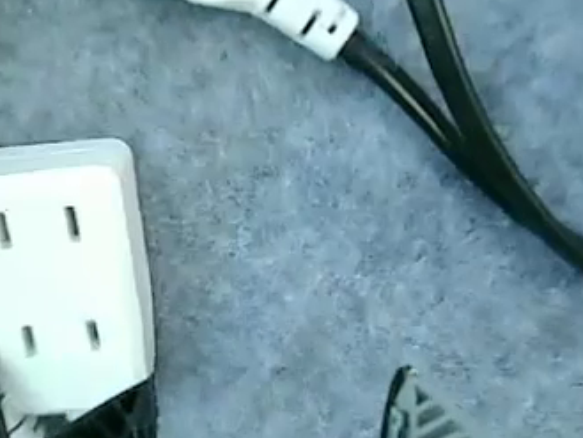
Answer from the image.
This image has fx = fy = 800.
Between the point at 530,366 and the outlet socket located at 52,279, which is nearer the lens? The outlet socket located at 52,279.
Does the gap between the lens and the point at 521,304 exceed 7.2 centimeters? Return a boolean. True
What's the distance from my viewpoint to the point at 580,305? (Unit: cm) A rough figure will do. 17 centimeters.
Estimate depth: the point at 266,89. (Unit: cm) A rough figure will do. 15 centimeters.
